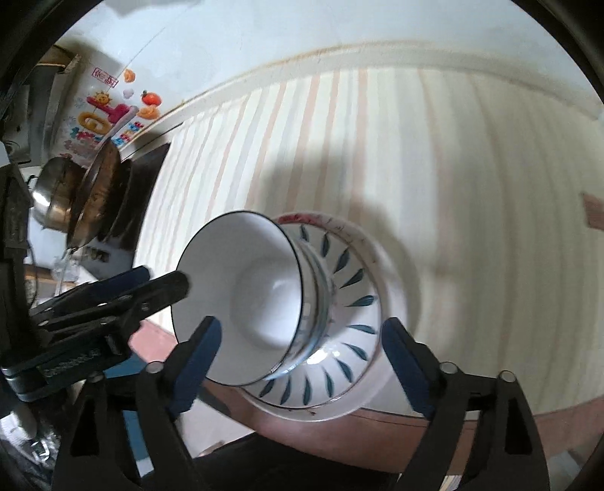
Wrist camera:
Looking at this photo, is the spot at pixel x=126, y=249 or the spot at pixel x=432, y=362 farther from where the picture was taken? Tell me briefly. The spot at pixel x=126, y=249 is deeper.
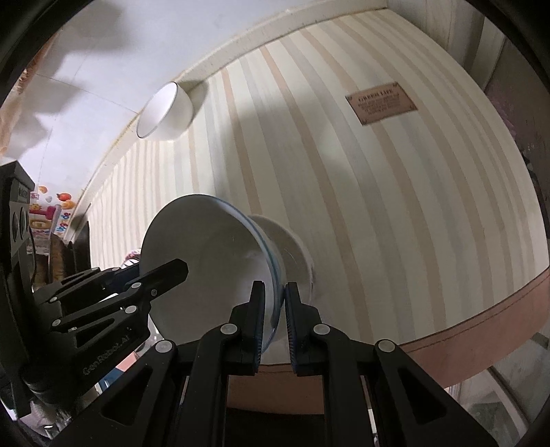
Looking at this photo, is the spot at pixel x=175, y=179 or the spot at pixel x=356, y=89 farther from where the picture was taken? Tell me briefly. The spot at pixel x=175, y=179 is deeper.
